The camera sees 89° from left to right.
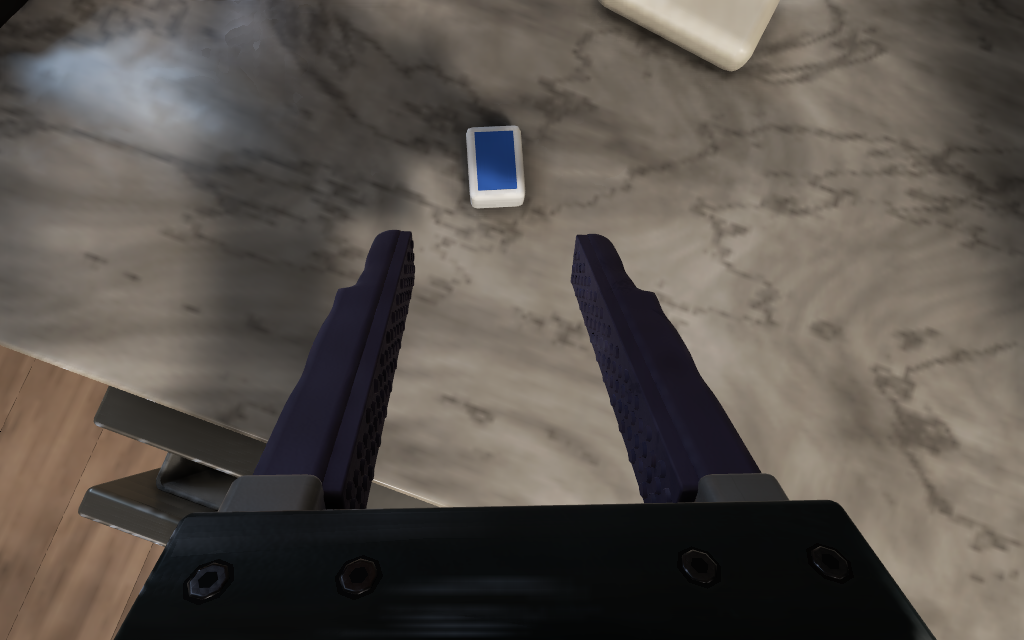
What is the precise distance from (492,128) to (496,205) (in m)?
0.035

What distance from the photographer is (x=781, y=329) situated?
255 millimetres

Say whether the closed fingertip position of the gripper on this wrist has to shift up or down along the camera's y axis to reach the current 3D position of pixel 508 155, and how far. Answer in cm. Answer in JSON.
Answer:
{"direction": "up", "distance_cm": 5.6}

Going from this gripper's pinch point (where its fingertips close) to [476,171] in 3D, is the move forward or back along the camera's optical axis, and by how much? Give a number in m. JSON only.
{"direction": "forward", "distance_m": 0.073}

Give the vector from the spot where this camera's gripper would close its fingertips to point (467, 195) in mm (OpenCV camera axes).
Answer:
(-16, -41, 88)

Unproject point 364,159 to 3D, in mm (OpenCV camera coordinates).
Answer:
(-72, -79, 254)

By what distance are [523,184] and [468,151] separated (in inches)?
1.18

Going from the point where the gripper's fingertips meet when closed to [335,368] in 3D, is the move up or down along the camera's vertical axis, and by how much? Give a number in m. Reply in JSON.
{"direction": "down", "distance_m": 0.030}

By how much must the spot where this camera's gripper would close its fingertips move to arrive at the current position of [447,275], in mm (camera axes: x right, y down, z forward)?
(-25, -1, 83)

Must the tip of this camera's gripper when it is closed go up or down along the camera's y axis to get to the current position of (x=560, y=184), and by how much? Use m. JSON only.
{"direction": "up", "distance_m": 0.047}

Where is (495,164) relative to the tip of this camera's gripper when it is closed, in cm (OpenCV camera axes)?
(-0.2, -5.2, 7.3)

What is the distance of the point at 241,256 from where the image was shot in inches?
9.69

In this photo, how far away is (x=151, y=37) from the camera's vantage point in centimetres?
25.6

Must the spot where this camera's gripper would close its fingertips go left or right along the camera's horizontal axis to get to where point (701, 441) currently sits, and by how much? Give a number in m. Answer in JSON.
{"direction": "right", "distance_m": 0.038}

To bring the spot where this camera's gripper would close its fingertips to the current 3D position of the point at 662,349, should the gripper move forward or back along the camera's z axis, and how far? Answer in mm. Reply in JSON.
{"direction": "back", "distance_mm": 57}

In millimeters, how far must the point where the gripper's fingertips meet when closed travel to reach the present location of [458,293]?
85

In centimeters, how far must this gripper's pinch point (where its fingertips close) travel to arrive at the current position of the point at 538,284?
8.7

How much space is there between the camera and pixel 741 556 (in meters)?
0.059

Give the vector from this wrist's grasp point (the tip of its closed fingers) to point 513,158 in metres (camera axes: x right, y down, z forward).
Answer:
(0.006, -0.055, 0.074)

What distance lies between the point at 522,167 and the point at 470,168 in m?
0.024
